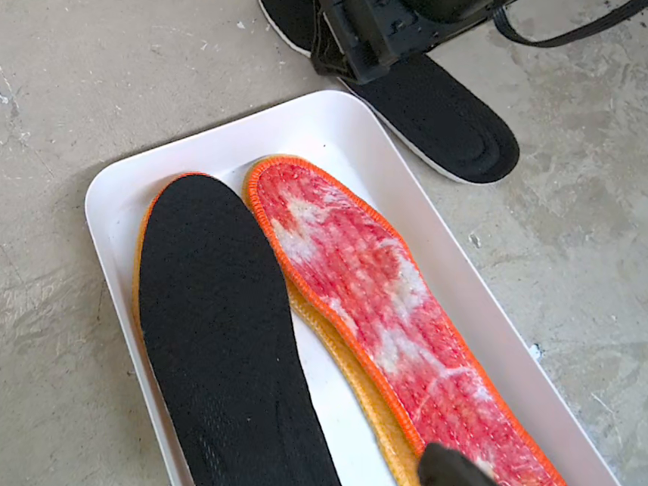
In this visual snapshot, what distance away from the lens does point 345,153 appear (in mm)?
364

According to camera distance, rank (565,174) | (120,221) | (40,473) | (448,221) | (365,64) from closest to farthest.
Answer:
(40,473)
(120,221)
(365,64)
(448,221)
(565,174)

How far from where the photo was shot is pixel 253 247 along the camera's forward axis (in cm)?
28.2

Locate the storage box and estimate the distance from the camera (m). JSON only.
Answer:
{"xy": [321, 126], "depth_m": 0.356}

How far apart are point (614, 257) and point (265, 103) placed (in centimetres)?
24.0

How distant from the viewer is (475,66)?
426 millimetres

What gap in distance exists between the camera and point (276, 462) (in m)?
0.253

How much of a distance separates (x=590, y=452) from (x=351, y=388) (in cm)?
10.7

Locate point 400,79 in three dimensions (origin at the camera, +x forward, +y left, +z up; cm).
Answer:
(39.5, -5.3, 11.4)

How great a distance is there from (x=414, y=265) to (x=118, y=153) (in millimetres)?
199

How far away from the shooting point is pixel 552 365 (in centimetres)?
34.2

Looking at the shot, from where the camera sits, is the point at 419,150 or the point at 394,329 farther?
the point at 419,150

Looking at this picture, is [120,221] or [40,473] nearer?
[40,473]

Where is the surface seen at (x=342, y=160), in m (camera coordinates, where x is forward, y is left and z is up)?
(0.363, -0.010, 0.054)

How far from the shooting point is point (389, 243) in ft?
1.049

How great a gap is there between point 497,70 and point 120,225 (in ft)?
1.006

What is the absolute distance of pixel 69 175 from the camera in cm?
30.8

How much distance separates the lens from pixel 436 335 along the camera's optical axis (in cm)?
30.4
